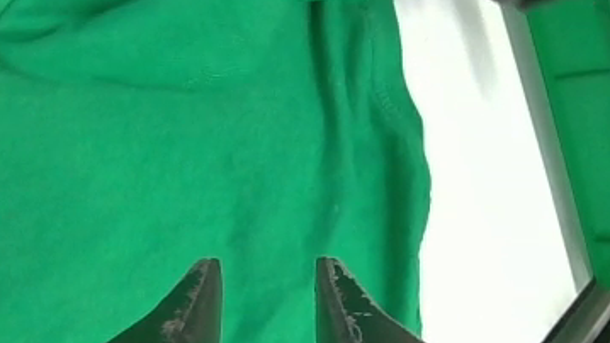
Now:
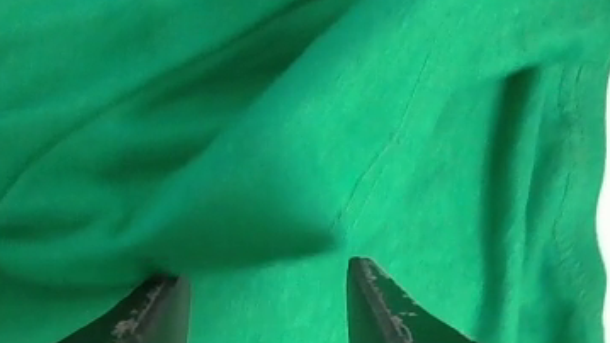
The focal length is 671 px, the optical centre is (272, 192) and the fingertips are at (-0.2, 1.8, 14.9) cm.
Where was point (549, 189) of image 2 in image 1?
[360, 49]
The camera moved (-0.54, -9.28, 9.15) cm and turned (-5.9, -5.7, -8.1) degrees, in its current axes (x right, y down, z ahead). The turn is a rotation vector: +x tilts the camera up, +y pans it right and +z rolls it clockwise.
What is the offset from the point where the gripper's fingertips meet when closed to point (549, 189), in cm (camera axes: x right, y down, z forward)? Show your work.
Match in image 1: (360, 49)
Lens distortion: small
With the camera's turn undone = (360, 49) rotated by (5.9, 5.7, 8.1) degrees = (458, -9)
Shift in y = -9 - 189 = -198 px
Pixels from centre = -9 - 192 = -201 px
Depth = (focal length * move down - pixels from centre * move ahead) / shift = (671 * (-9.28) - (-201) * 9.15) / (-198) = (-6226.88 - (-1839.15)) / (-198) = -4387.73 / (-198) = 22.2 cm
Right of the camera = (x - centre x) * depth / focal length = (549 - 272) * 22.2 / 671 = 9.2 cm
Down from the camera = (y - centre y) * depth / focal length = (189 - 192) * 22.2 / 671 = -0.1 cm
Offset = (right, down, depth) - fingertips = (9.2, -0.1, 22.2) - (-0.2, 1.8, 14.9) = (9.4, -1.9, 7.3) cm
Would closing now pinch that exact spot? no
